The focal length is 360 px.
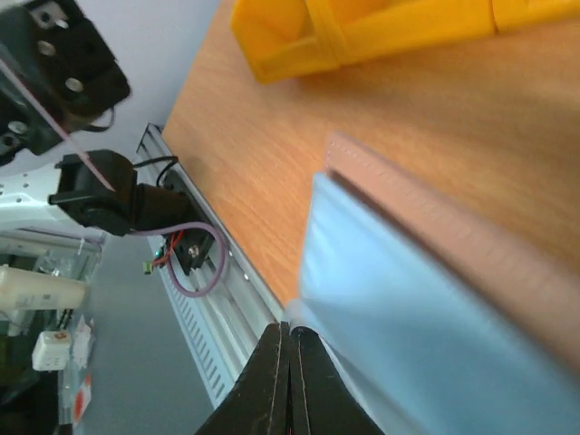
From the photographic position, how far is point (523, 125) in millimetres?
203

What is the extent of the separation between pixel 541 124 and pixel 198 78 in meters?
0.521

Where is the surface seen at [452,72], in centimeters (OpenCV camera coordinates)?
(11.4, -9.9, 24.5)

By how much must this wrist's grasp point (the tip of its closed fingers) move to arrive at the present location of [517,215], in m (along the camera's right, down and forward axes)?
(0.126, -0.034, 0.099)

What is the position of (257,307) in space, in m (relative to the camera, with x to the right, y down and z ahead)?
(-0.028, 0.089, 0.341)

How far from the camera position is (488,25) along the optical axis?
0.653 feet

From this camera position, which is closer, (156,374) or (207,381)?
(207,381)

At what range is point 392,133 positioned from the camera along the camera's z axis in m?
0.270

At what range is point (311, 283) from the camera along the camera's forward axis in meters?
0.299

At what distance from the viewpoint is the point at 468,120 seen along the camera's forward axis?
0.228m

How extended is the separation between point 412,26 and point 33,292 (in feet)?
2.553

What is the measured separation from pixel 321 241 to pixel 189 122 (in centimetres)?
37.1

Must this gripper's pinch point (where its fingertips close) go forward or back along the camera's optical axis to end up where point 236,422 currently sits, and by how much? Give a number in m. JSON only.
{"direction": "back", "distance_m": 0.044}

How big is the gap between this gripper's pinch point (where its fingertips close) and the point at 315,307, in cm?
20.1

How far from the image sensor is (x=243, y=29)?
1.153 feet

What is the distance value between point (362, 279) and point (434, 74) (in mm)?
157

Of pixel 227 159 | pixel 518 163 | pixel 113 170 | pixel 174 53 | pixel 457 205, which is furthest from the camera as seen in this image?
pixel 174 53

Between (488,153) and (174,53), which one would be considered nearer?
(488,153)

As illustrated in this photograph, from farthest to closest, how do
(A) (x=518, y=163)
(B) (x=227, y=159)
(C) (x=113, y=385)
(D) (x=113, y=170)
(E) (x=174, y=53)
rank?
1. (E) (x=174, y=53)
2. (C) (x=113, y=385)
3. (B) (x=227, y=159)
4. (D) (x=113, y=170)
5. (A) (x=518, y=163)

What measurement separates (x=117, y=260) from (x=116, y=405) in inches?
9.97

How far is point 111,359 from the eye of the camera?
579mm

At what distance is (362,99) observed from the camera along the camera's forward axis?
0.990 ft

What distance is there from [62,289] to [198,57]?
0.536 metres

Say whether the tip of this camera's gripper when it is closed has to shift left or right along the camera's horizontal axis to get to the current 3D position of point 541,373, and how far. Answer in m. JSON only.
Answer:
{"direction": "right", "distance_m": 0.122}

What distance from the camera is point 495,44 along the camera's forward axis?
22.6cm

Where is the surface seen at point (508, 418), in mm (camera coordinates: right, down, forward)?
(111, 102, 177)

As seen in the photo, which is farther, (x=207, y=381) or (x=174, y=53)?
(x=174, y=53)
